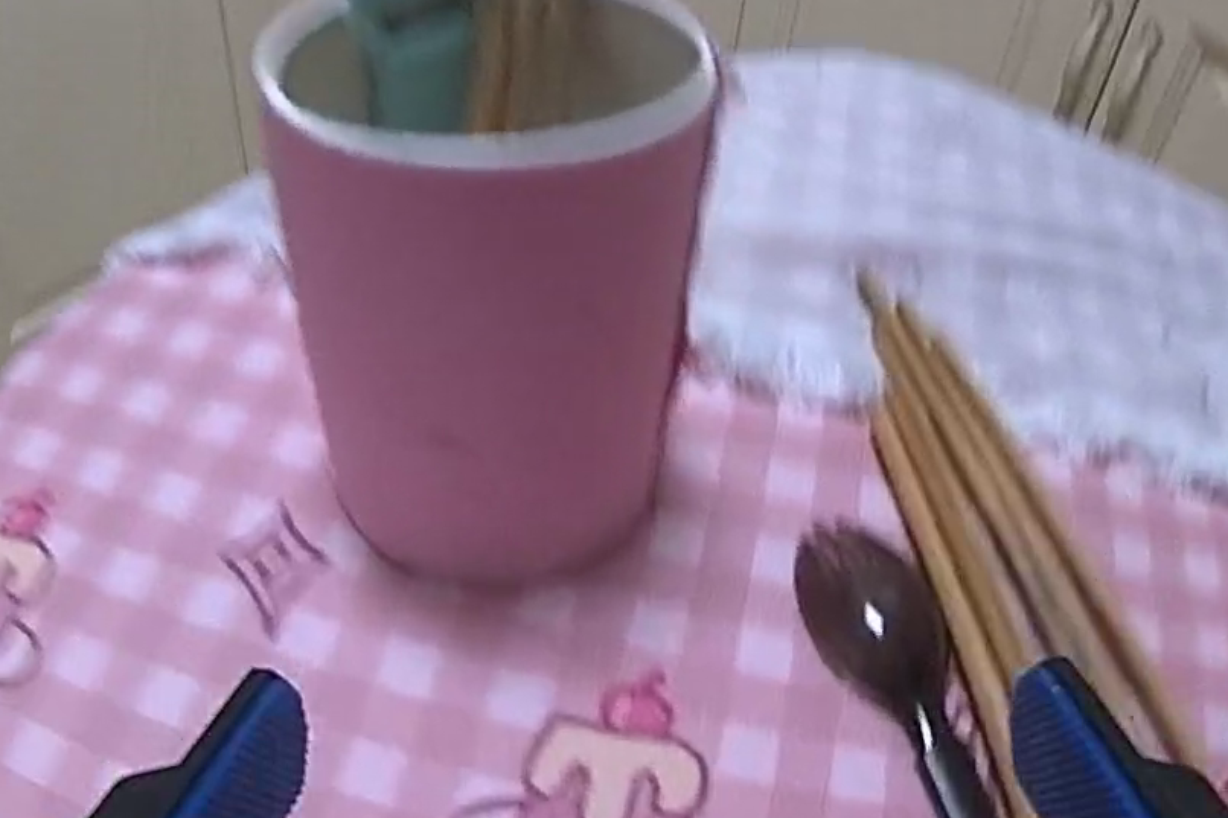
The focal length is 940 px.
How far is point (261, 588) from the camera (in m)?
0.196
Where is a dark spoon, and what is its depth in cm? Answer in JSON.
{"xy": [870, 613], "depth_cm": 20.7}
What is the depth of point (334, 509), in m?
0.212
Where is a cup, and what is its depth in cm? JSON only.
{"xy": [489, 290], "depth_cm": 14.3}
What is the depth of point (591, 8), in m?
0.175
